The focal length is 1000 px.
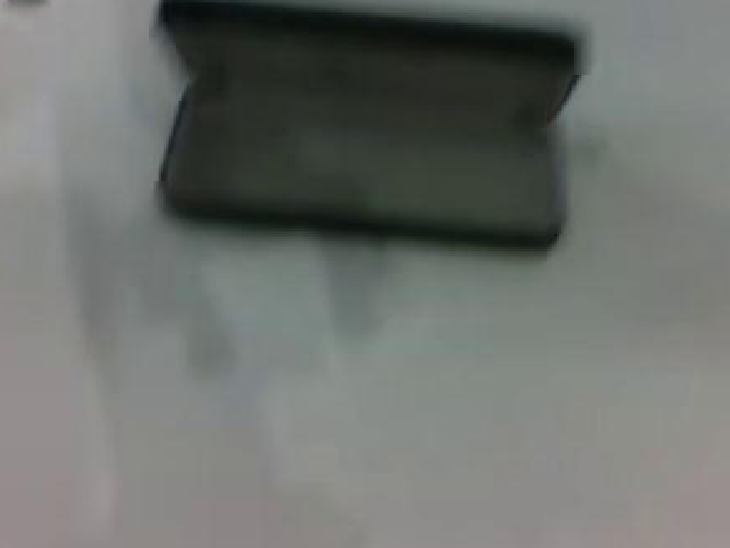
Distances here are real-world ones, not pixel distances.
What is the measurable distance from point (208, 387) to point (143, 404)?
2.3 cm

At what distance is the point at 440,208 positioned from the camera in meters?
0.404

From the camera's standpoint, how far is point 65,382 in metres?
0.361

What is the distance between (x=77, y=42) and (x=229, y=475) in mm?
219

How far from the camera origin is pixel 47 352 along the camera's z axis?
367 mm

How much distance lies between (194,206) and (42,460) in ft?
0.365

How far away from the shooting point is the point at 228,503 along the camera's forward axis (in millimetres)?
338

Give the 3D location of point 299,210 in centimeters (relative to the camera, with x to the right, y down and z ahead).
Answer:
(-2.6, -2.5, 39.8)

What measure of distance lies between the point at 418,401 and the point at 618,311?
0.091 m

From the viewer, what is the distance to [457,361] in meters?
0.374

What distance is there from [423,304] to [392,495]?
0.079 m

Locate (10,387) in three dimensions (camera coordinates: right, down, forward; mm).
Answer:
(-123, 39, 358)

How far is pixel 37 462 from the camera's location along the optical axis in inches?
13.51

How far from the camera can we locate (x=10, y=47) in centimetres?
44.7

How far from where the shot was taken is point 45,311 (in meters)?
0.376

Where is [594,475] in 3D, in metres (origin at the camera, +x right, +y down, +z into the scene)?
(0.080, 0.070, 0.351)

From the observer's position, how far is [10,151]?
1.359ft

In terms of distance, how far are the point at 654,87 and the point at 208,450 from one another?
0.267 metres

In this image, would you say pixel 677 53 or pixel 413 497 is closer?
pixel 413 497
